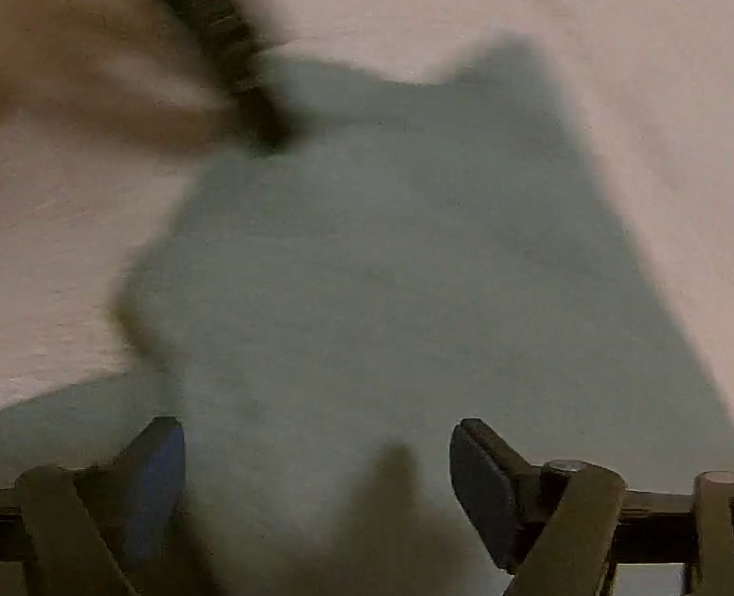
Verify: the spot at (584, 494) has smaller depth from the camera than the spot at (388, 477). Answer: Yes.
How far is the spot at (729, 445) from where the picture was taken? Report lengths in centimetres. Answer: 21.9cm.
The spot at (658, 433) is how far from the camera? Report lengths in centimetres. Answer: 21.3cm.
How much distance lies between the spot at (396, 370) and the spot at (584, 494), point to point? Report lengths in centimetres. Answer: 11.6cm.
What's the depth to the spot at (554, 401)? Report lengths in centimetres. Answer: 21.0cm.
